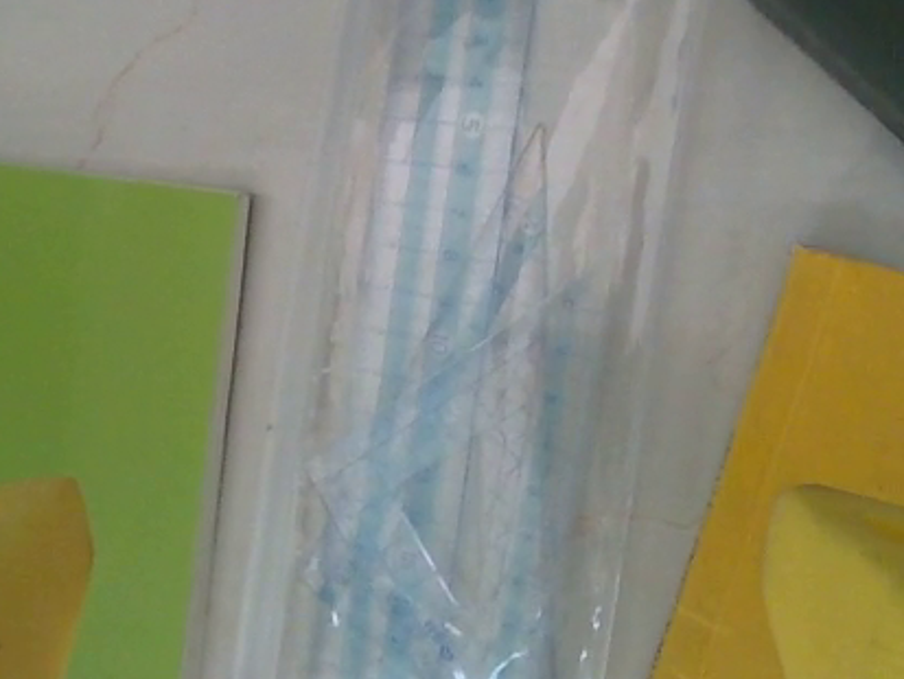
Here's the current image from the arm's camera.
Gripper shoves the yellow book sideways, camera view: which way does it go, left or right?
Right
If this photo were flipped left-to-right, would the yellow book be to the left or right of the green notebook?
Left
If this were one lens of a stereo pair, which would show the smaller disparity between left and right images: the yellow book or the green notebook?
The green notebook
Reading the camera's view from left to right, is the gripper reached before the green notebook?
No
